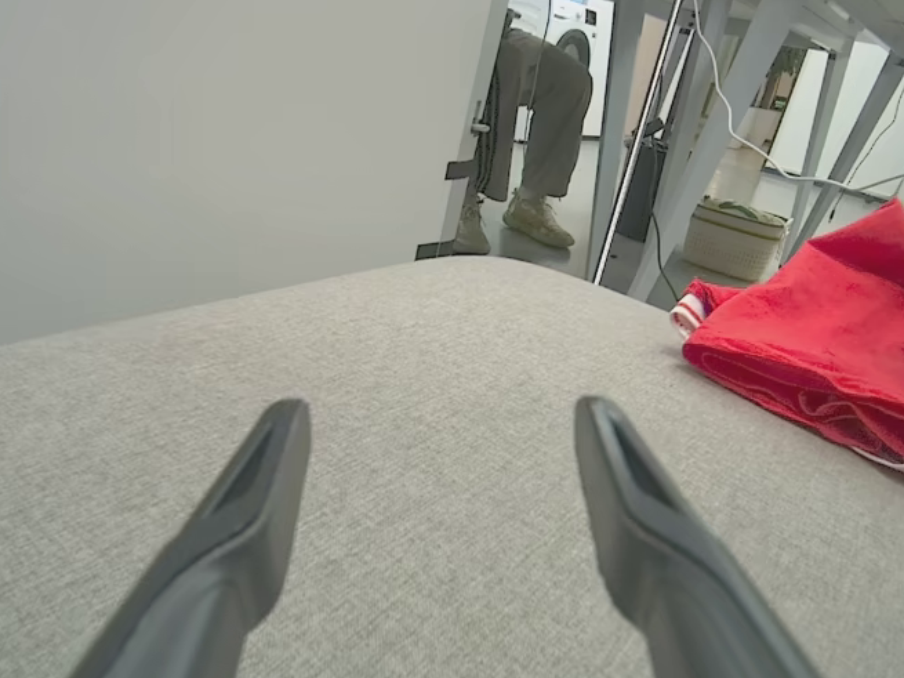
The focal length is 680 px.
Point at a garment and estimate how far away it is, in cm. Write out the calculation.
Location: (541, 82)
Endpoints: (520, 185), (550, 44)
Span in the image = √((550 - 520)² + (185 - 44)²) = 144 px
Physical span ≈ 38.2 cm
Distance = focal length · physical span / span in the image = 680 · 38.2 / 144 = 180.4 cm
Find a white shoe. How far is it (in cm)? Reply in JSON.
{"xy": [529, 216], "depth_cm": 202.2}
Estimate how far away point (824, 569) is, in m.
0.241
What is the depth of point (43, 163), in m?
0.451
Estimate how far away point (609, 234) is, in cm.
130.1
